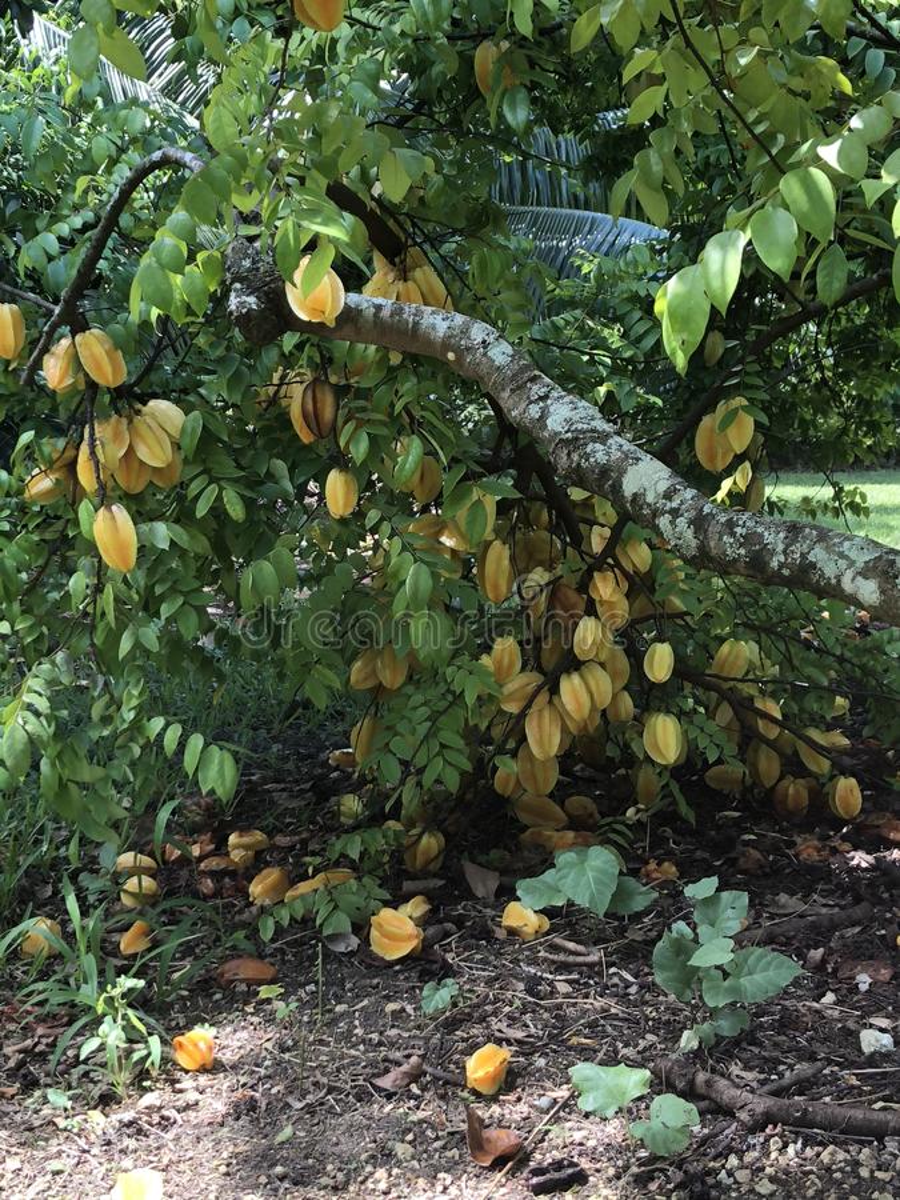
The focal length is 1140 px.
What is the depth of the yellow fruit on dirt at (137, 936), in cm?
247.1
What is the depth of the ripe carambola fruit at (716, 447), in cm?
267.2
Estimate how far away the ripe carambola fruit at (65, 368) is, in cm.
203.3
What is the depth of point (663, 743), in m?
2.689
